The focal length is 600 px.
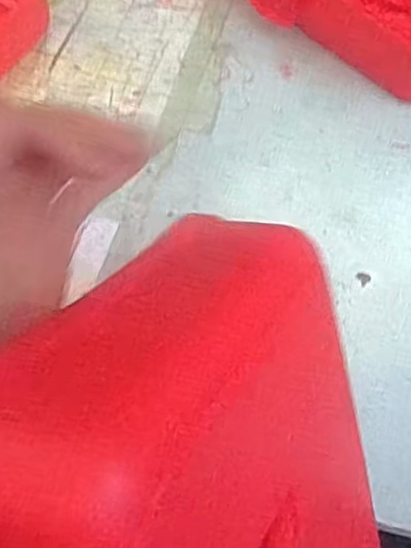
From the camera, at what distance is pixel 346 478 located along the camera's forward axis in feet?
1.016

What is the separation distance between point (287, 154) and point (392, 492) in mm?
285

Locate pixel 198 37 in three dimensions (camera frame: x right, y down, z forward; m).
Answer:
(-0.007, -0.236, 0.584)

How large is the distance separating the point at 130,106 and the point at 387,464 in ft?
1.242

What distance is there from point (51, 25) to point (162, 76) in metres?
0.134

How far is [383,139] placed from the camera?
1.686 ft

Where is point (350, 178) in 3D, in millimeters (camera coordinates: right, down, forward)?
(127, -84, 506)

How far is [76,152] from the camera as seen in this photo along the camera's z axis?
0.753 feet

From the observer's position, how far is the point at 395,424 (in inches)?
16.97

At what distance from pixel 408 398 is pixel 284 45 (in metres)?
0.350

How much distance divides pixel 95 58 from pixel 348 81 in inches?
9.75

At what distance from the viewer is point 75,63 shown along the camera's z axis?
0.589 meters

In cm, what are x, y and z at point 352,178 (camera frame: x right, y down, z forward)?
(12.9, -8.4, 50.6)

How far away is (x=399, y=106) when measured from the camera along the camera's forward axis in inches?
20.61

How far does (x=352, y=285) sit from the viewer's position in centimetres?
46.9

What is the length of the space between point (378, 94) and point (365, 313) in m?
0.212

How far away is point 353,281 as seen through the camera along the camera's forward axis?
471 millimetres

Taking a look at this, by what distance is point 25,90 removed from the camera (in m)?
0.575
